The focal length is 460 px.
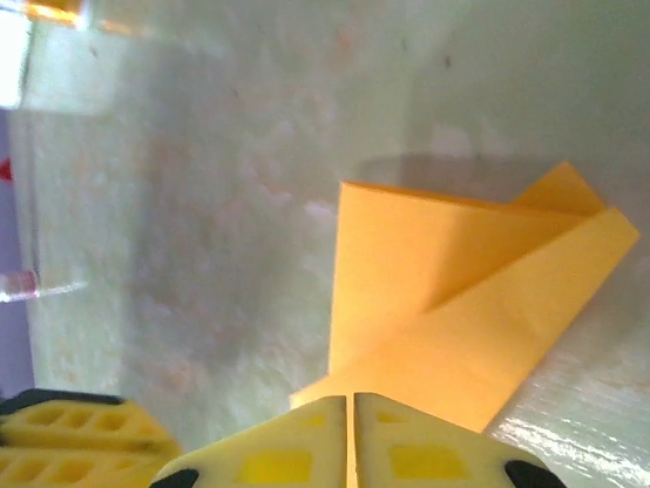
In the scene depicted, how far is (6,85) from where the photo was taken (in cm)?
46.5

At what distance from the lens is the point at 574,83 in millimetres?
104

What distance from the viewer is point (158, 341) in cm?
29.1

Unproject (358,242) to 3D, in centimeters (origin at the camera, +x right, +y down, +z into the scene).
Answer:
(1.1, -0.1, 15.4)

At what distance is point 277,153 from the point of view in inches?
7.31

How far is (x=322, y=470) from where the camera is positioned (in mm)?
64

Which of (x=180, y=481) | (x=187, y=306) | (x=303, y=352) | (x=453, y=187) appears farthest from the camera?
(x=187, y=306)

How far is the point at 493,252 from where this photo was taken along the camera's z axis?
116mm

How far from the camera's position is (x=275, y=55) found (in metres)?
0.18

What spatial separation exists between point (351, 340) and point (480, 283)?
0.06 meters

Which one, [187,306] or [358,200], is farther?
[187,306]

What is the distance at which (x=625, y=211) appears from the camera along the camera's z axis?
0.324 feet

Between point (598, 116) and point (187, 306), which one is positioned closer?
point (598, 116)

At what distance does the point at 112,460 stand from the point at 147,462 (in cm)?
1.1

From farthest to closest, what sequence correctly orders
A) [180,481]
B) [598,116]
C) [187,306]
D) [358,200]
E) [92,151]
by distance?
[92,151] > [187,306] > [358,200] > [598,116] > [180,481]

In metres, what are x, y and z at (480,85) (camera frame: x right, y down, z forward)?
(0.042, -0.043, 0.120)

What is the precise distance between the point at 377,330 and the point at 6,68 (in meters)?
0.48

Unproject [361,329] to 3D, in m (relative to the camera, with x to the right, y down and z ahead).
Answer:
(0.013, 0.029, 0.157)

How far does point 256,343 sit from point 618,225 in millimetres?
157

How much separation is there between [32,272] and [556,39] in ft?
1.85

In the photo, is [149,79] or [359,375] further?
[149,79]

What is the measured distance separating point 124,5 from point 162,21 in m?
0.05

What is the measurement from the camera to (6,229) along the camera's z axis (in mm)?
612
